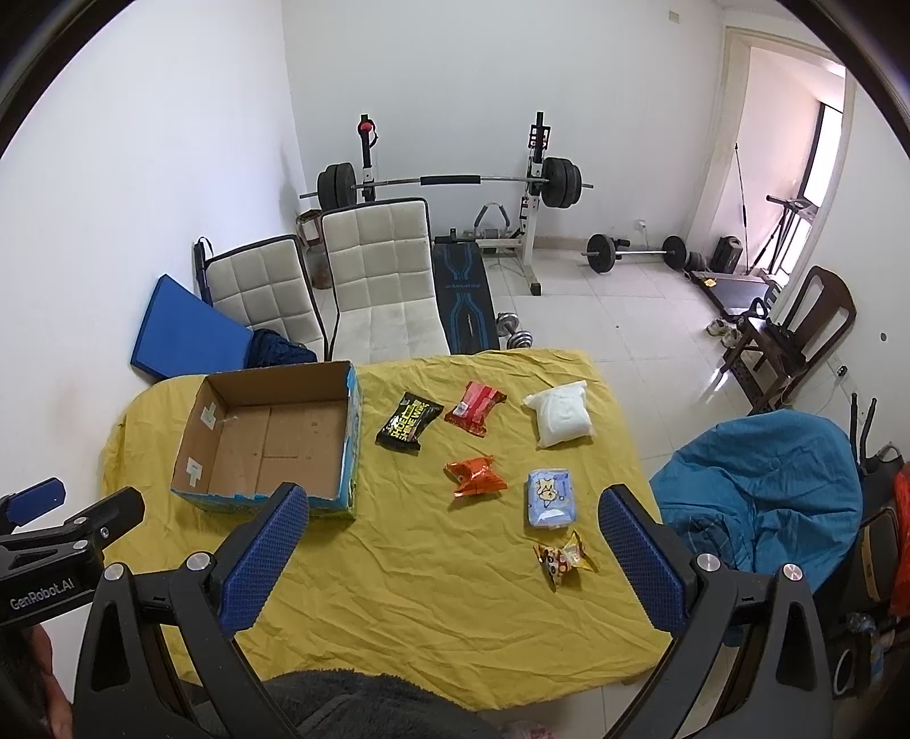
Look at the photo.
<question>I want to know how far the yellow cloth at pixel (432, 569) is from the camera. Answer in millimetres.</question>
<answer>492 millimetres</answer>
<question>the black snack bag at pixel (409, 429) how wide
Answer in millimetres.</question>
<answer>69 millimetres</answer>
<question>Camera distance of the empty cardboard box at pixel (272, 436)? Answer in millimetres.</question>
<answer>628 millimetres</answer>
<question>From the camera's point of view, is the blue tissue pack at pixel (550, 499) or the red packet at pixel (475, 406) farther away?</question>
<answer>the red packet</answer>
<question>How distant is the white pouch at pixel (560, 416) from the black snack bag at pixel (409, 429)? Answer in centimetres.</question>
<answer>27.7 centimetres</answer>
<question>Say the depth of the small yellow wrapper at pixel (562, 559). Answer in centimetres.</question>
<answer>45.5 centimetres</answer>
